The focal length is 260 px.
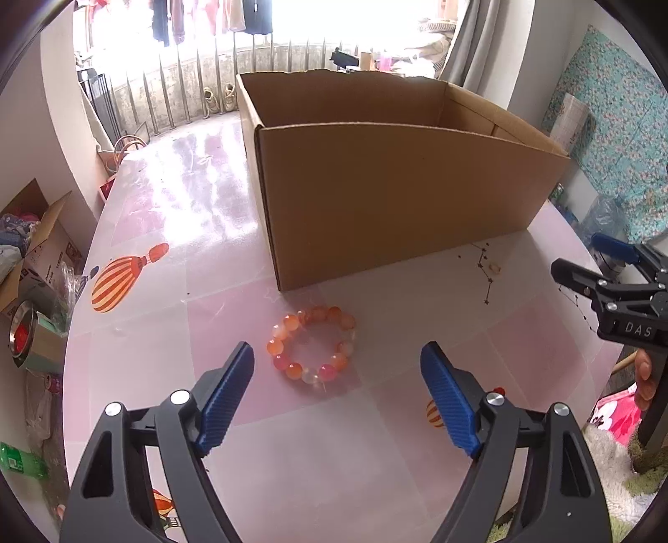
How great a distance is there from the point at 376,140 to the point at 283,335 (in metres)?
0.115

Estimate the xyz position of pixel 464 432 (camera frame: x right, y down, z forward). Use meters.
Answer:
(0.041, 0.048, 0.063)

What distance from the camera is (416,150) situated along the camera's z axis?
0.105m

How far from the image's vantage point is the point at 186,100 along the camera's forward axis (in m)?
1.361

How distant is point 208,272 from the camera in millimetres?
175

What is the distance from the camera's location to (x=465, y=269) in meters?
0.192

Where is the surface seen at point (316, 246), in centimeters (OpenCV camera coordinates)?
(-1.0, -1.9, 14.2)

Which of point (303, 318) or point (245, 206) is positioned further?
point (245, 206)

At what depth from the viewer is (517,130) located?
19.4 centimetres

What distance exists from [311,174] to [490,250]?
19.1 centimetres

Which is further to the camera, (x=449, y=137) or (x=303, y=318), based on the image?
(x=303, y=318)

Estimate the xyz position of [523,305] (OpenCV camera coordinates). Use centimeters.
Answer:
(16.2, 2.0, 17.5)

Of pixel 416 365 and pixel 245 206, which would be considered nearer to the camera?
pixel 416 365

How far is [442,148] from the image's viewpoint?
0.353 ft

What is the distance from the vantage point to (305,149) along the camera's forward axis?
9.1 cm

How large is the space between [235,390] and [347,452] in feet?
0.227

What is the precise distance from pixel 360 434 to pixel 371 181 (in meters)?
0.129

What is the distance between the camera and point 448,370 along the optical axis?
0.282 feet

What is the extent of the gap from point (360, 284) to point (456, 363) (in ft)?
0.278

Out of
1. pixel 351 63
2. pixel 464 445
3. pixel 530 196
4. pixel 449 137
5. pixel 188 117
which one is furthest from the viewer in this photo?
pixel 188 117

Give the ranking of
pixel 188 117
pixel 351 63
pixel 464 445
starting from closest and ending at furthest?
pixel 464 445 → pixel 351 63 → pixel 188 117

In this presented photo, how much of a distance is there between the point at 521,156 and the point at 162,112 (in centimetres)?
225.3

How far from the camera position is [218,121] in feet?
4.866
